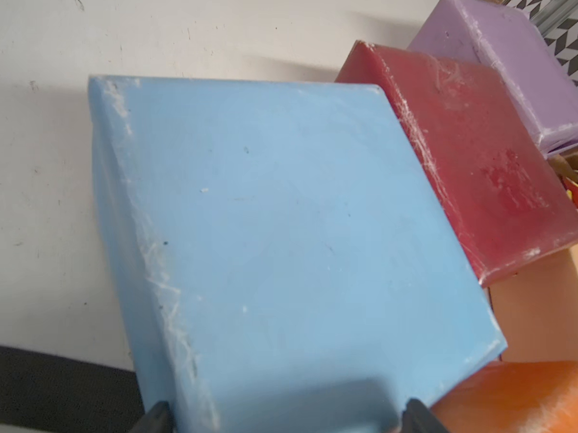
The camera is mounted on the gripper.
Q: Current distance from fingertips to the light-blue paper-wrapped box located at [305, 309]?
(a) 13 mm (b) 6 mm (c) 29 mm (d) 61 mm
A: c
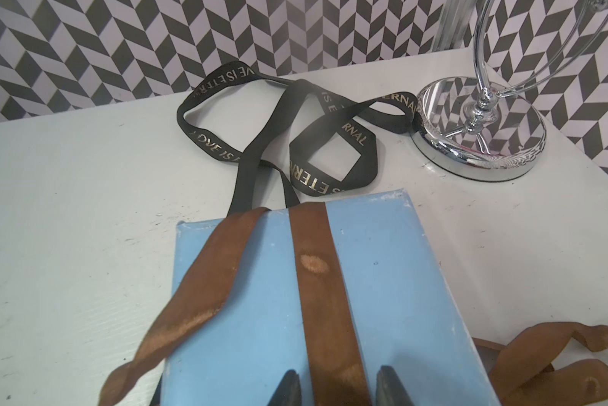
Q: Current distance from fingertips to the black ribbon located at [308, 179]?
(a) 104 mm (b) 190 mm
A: b
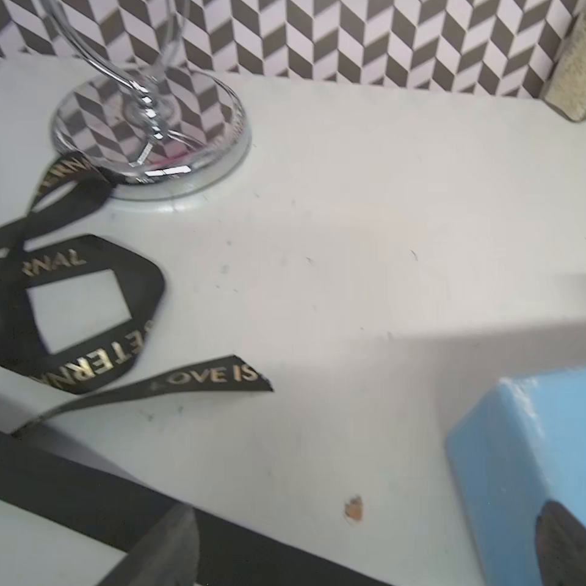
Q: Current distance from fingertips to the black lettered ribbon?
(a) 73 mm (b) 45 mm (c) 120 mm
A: c
